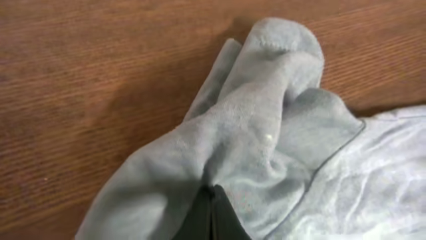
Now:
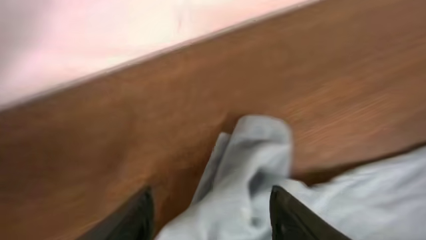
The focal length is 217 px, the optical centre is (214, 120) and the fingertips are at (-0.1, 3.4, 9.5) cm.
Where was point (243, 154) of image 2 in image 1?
[263, 66]
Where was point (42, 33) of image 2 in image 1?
out of view
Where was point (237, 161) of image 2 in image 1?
[253, 74]
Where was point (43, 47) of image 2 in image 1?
out of view
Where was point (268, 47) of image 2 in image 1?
out of view
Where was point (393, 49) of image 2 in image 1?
out of view
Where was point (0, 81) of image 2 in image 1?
out of view
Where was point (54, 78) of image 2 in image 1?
out of view
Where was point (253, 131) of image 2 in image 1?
[276, 38]
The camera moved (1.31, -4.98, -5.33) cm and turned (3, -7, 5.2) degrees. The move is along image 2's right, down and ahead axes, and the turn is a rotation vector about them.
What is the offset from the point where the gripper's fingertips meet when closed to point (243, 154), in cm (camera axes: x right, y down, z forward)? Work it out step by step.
Match in image 1: (263, 66)
Lens distortion: small
With the camera's turn undone = (263, 66) rotated by (-3, 7, -5.2) degrees = (286, 71)
Shift in y = 71 − 154 = -83 px
Pixels from centre = 71 − 120 = -49 px
Depth = (focal length × move down − pixels from centre × move ahead) ÷ shift = (217 × (-4.98) − (-49) × (-5.33)) ÷ (-83) = (-1080.66 − 261.17) ÷ (-83) = -1341.83 ÷ (-83) = 16.2 cm
Right of the camera = (x − centre x) × depth ÷ focal length = (243 − 214) × 16.2 ÷ 217 = 2.2 cm
Down from the camera = (y − centre y) × depth ÷ focal length = (154 − 120) × 16.2 ÷ 217 = 2.5 cm
Offset = (right, down, depth) − fingertips = (2.2, 2.5, 16.2) − (-0.1, 3.4, 9.5) = (2.3, -0.9, 6.7) cm
If I closed now, would that point be between the fingertips? no
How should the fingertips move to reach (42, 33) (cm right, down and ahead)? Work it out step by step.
Match in image 1: out of view, so can't triangulate
Estimated depth ≈ 13.9 cm
Right of the camera ≈ -11.2 cm
Down from the camera ≈ -5.7 cm
Offset = (right, down, depth) − fingertips = (-11.2, -5.7, 13.9) − (-0.1, 3.4, 9.5) = (-11.1, -9.1, 4.4) cm
If I closed now, would that point be between the fingertips? no
